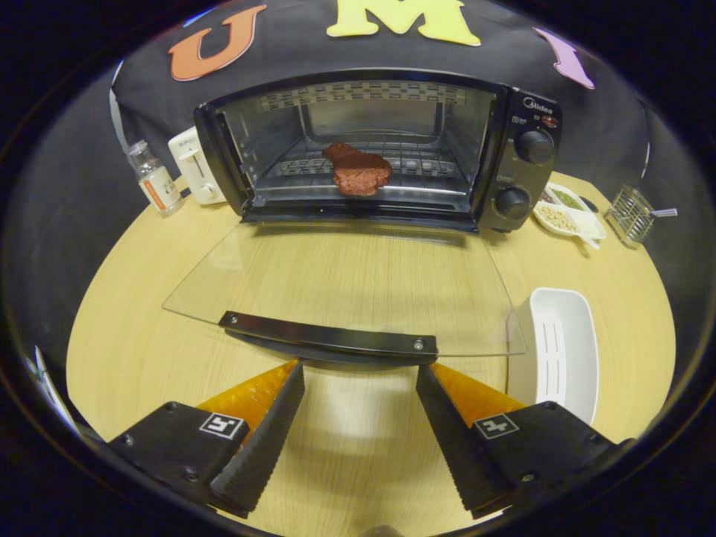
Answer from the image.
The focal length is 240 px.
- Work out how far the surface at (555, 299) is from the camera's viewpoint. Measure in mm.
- 155 mm
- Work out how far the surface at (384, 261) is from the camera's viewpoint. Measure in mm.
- 242 mm
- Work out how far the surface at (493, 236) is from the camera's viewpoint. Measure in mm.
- 260 mm
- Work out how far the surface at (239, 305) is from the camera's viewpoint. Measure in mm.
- 210 mm
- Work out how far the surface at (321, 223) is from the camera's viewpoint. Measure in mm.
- 288 mm
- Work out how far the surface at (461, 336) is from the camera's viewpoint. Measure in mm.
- 176 mm
